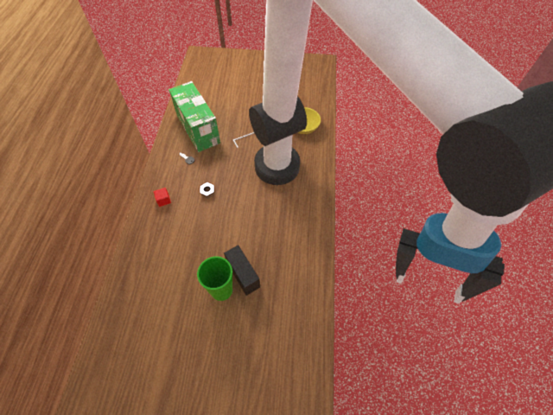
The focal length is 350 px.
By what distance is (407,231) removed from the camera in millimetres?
490

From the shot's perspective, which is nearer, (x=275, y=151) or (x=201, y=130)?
(x=275, y=151)

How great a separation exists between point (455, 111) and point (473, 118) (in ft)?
0.080

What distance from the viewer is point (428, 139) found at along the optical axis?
1.944 metres

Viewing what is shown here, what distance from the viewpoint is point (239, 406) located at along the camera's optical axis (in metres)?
0.648

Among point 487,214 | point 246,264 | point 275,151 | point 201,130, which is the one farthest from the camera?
point 201,130

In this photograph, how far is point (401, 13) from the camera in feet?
1.151

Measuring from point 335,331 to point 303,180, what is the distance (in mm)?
773

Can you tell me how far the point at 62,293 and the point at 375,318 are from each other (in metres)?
1.158

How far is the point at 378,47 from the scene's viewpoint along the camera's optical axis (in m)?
0.368

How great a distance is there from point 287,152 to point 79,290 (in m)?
0.941

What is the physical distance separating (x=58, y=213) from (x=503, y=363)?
168.3 cm

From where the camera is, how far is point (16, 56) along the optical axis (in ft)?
2.948

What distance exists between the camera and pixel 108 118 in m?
1.353

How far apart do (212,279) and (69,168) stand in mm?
727

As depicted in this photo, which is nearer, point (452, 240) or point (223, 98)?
point (452, 240)

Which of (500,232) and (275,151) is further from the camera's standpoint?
(500,232)

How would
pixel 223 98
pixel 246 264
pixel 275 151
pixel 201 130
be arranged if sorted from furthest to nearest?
pixel 223 98 > pixel 201 130 > pixel 275 151 > pixel 246 264

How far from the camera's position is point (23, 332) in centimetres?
100.2

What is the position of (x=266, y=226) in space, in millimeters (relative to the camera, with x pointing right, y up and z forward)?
(-24, -45, 844)

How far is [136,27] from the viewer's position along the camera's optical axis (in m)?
2.478

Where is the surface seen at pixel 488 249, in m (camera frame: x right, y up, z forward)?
(0.246, -0.049, 0.408)

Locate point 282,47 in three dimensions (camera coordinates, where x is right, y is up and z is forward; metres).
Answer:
(0.009, 0.261, 0.574)
